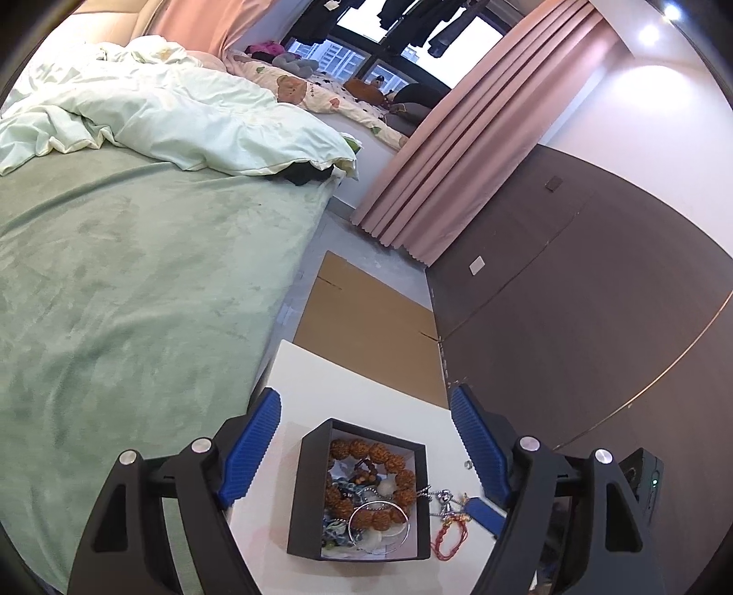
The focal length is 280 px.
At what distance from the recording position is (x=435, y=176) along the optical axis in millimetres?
1382

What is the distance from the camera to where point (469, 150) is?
128.4 centimetres

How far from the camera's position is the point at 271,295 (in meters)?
0.357

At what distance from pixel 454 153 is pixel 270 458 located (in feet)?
5.123

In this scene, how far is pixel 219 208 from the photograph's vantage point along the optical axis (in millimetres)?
395

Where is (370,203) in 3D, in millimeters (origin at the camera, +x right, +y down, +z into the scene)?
(27, -637, 1542)

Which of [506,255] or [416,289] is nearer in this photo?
[506,255]

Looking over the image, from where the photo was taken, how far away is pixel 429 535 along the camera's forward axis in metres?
0.182

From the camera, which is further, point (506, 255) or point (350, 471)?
point (506, 255)

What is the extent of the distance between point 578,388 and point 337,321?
88.8 cm

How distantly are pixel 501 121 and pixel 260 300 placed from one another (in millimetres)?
1552

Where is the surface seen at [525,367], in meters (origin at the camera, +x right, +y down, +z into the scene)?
(0.561, 0.189, 0.868)

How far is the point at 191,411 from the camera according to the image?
0.201 m

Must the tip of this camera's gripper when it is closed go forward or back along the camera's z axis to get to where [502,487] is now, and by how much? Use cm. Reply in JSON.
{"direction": "back", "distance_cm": 6.9}

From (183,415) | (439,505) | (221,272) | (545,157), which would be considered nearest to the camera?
(183,415)

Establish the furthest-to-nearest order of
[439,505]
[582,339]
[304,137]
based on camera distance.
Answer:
[582,339]
[304,137]
[439,505]

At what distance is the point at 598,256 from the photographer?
0.733 metres

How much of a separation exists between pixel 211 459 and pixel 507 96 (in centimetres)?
172.8

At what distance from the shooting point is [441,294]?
1.594 metres

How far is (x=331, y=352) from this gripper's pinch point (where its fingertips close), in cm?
84.9

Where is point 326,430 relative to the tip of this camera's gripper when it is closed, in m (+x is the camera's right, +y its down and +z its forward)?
(-0.031, 0.057, 0.078)

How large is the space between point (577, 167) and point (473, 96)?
645 millimetres

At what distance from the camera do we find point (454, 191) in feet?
4.822

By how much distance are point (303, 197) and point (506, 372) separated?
0.887m

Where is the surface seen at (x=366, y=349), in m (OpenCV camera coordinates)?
(0.002, 0.138, 1.075)

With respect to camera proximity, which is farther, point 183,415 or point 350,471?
point 350,471

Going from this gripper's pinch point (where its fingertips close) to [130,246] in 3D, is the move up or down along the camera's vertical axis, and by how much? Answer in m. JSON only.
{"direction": "up", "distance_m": 0.116}
